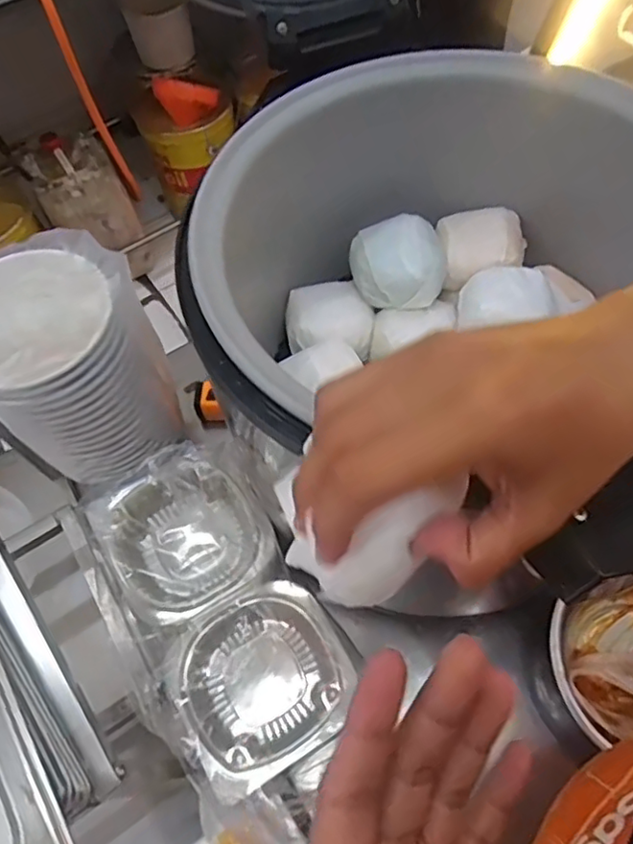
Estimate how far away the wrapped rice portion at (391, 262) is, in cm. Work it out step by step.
Opposite edges: (349, 262), (446, 262)
Real size ≈ 8.8 cm
Size in pixels = 446 - 349 = 97 px
Focal length ≈ 600 px
Distance from the camera = focal length · real size / size in pixels = 600 · 8.8 / 97 = 54.4 cm
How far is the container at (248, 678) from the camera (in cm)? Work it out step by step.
Opposite edges: (185, 743), (344, 634)
Real size ≈ 15.6 cm
Size in pixels = √((344 - 185)² + (743 - 634)²) = 193 px
Distance from the camera = focal length · real size / size in pixels = 600 · 15.6 / 193 = 48.5 cm
